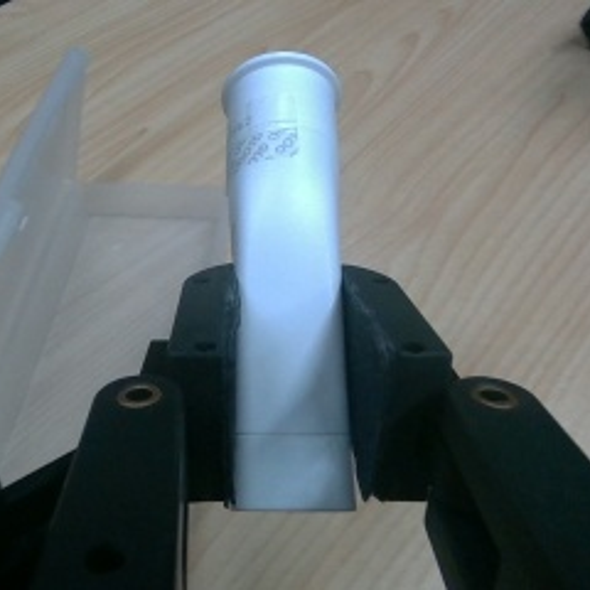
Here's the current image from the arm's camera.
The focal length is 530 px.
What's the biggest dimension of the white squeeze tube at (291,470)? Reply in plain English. It comes to about 8.8 cm.
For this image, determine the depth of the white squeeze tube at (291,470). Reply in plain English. Roughly 8.6 cm from the viewpoint.
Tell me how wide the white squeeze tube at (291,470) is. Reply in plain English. Just about 1.8 cm.
